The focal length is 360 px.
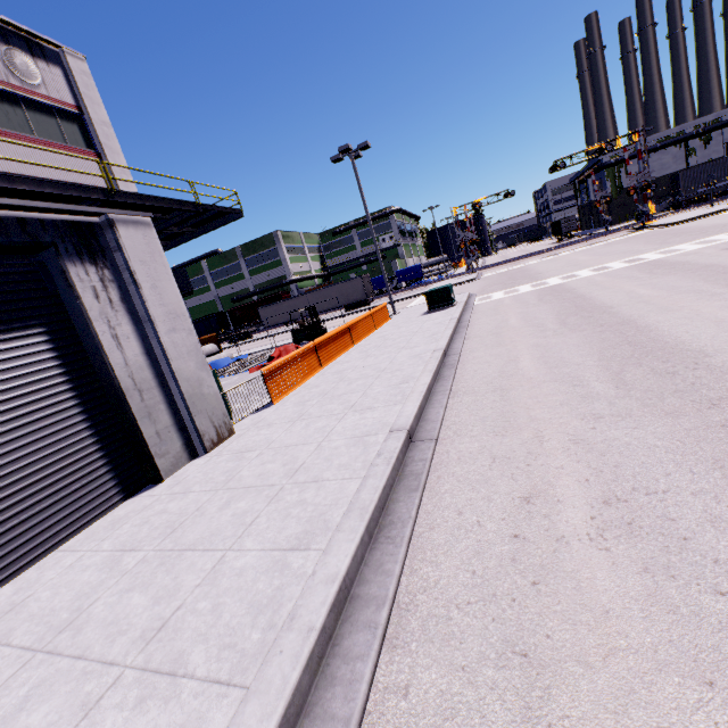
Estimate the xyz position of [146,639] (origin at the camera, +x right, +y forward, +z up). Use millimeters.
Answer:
(-1892, 3162, -2396)

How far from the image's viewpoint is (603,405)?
5.25 meters

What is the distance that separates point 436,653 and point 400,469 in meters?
2.53

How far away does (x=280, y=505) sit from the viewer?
4.68 meters

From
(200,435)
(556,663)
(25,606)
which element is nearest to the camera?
(556,663)

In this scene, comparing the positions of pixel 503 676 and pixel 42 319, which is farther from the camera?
pixel 42 319

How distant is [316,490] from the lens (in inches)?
188

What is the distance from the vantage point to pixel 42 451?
17.8ft

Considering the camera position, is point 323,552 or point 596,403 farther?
point 596,403

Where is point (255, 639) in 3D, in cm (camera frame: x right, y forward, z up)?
(-85, 284, -215)

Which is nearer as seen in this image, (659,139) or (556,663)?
(556,663)

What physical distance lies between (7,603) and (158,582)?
219cm

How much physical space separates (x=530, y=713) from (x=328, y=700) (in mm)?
1272

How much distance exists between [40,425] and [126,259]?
3.16 meters

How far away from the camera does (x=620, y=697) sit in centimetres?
207

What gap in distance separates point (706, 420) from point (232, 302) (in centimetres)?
6803

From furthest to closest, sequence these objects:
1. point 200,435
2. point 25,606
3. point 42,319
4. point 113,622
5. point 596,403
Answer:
1. point 200,435
2. point 42,319
3. point 596,403
4. point 25,606
5. point 113,622

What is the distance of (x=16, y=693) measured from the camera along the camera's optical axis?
9.89 feet

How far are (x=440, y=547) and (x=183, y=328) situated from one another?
21.6ft

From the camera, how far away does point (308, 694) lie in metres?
2.51

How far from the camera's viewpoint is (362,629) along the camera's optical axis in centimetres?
287

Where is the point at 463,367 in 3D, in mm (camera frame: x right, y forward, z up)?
(2457, 8984, -98)

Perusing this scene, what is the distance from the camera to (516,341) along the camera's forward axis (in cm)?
984
